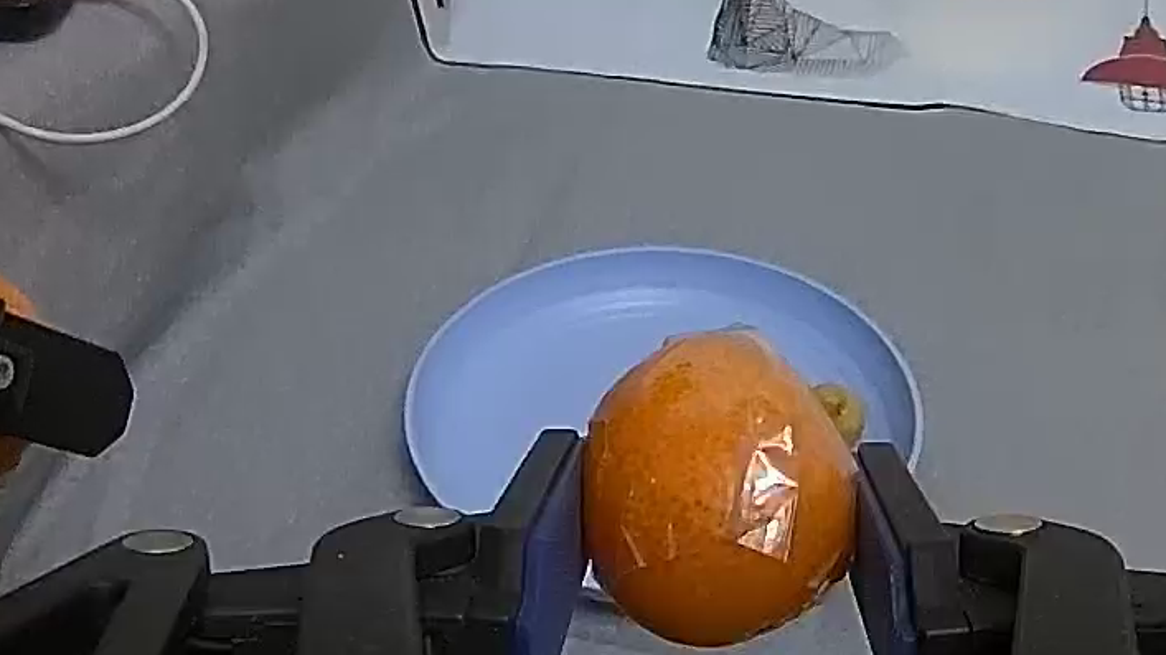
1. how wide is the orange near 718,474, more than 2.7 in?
Nope
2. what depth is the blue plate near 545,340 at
517 mm
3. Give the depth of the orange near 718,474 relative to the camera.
123 mm
